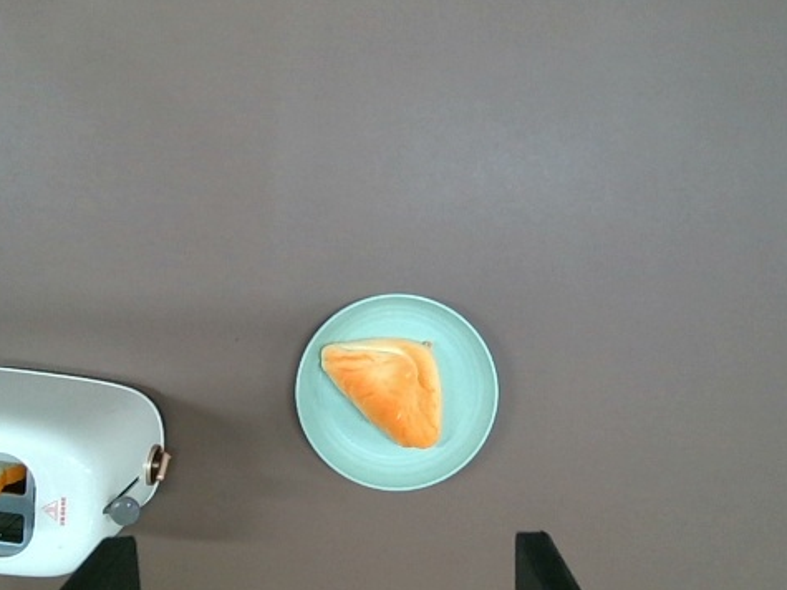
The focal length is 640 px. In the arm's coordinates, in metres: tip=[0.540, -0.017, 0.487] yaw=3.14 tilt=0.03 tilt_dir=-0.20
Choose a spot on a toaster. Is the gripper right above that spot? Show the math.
Toaster: at (60, 433)
Spot straight below the gripper: (379, 304)
Error right in the picture ≈ -0.256 m
Error up in the picture ≈ -0.084 m
Picture right, in the arm's axes = (cos(yaw), sin(yaw)) = (cos(3.14), sin(3.14)) = (-1.000, 0.002)
Picture up, in the arm's axes = (-sin(yaw), cos(yaw)) = (-0.002, -1.000)
Move = error right · picture right + error up · picture up = -0.256 · (-1.000, 0.002) + (-0.084) · (-0.002, -1.000) = (0.256, 0.083) m
New position = tip + move = (0.540, -0.017) + (0.256, 0.083) = (0.796, 0.066) m
Length of the move = √(0.256² + 0.083²) = 0.269 m
Lined up (within 0.02 m)? 0.269 ≥ 0.02, so no
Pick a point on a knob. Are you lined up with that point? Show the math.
Knob: at (123, 511)
Spot straight below the gripper: (379, 304)
Error right in the picture ≈ -0.214 m
Error up in the picture ≈ -0.154 m
Picture right, in the arm's axes = (cos(yaw), sin(yaw)) = (cos(3.14), sin(3.14)) = (-1.000, 0.002)
Picture up, in the arm's axes = (-sin(yaw), cos(yaw)) = (-0.002, -1.000)
Move = error right · picture right + error up · picture up = -0.214 · (-1.000, 0.002) + (-0.154) · (-0.002, -1.000) = (0.214, 0.154) m
New position = tip + move = (0.540, -0.017) + (0.214, 0.154) = (0.754, 0.137) m
Length of the move = √(0.214² + 0.154²) = 0.264 m
Lined up (within 0.02 m)? 0.264 ≥ 0.02, so no
